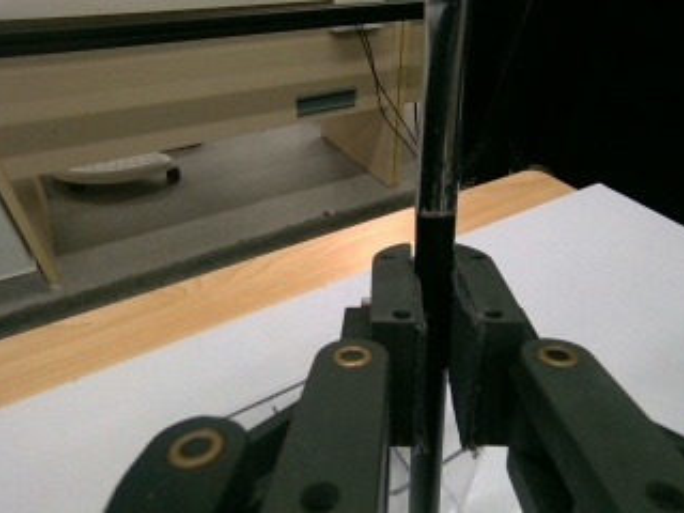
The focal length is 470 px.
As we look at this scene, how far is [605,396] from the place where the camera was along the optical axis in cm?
5.9

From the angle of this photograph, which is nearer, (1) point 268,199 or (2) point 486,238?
(2) point 486,238

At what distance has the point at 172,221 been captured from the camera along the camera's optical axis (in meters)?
1.627

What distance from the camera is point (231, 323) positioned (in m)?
0.387

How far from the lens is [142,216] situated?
1653 millimetres

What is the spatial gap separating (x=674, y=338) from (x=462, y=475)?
0.260 meters

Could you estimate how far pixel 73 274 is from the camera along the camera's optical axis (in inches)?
55.69

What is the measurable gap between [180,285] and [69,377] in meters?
0.119

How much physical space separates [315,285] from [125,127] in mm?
1042

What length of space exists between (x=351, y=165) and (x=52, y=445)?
68.33 inches

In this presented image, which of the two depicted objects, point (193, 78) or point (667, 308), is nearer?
point (667, 308)

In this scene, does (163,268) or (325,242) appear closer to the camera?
(325,242)

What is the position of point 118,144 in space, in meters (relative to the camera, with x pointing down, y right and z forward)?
(-0.299, -0.591, 1.286)

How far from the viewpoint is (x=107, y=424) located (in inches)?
12.52

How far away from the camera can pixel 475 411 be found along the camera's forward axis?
7.9 cm

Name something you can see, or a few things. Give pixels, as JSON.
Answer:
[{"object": "pen", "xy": [437, 161]}]

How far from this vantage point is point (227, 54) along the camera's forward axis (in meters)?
1.272

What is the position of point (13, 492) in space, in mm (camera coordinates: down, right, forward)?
(137, -189, 284)
